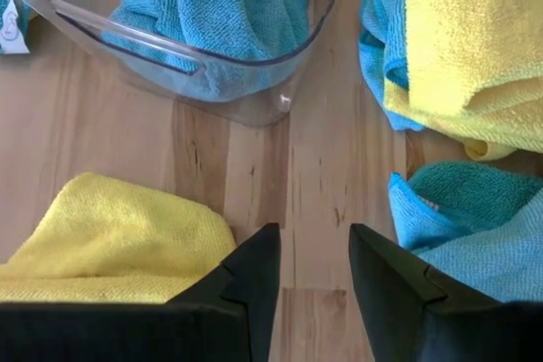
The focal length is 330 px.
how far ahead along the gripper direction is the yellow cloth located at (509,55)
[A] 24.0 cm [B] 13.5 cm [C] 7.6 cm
C
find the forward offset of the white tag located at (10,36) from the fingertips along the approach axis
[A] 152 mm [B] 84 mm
A
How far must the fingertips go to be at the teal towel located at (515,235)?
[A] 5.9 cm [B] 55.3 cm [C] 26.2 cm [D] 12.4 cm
D
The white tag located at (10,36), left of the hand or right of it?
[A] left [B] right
A
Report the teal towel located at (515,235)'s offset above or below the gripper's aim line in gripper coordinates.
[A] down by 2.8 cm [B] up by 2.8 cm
A
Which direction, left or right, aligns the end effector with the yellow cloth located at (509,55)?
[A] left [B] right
B
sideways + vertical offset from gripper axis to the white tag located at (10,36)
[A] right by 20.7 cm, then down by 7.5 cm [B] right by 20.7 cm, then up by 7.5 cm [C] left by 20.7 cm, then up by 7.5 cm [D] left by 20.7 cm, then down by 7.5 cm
C
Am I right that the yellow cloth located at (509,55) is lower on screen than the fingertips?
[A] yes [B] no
B
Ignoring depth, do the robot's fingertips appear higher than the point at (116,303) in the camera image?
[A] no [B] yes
B
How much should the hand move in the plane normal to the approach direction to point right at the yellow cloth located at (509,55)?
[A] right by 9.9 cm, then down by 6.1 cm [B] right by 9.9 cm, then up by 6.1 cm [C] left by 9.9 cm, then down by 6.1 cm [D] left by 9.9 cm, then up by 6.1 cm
B
